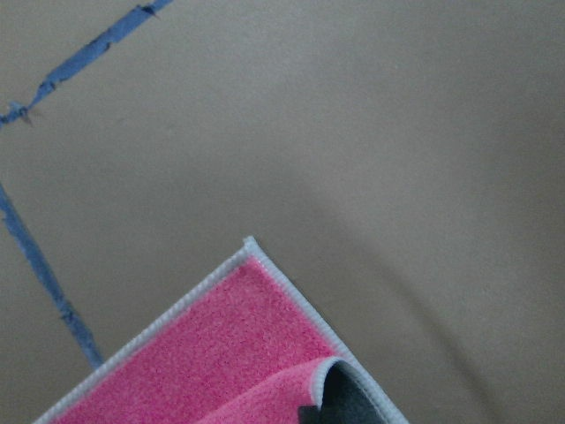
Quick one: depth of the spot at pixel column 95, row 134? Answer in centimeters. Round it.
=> Somewhere near 22 centimeters.
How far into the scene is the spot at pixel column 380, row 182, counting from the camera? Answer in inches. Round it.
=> About 8 inches.
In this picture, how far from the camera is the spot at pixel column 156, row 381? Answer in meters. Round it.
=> The depth is 0.21 meters.
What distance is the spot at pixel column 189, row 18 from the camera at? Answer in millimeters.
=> About 226 millimeters from the camera.
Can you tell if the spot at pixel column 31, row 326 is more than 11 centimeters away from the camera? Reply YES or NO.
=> YES
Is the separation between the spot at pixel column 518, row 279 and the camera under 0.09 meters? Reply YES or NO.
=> NO
